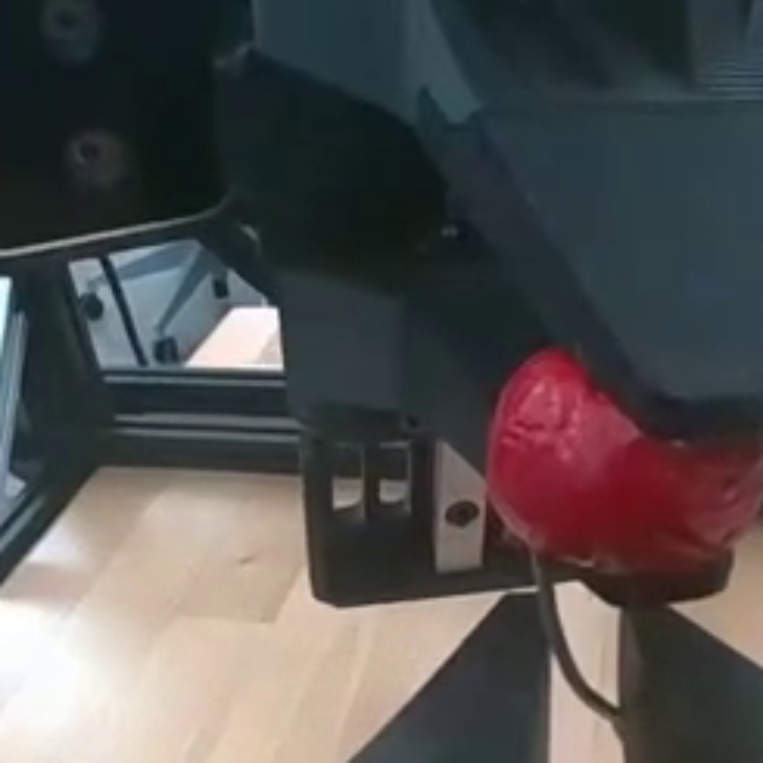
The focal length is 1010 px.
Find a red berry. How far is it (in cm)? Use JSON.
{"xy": [627, 502], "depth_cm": 8.1}
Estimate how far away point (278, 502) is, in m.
0.52
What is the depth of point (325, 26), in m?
0.12
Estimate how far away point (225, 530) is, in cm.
50.3
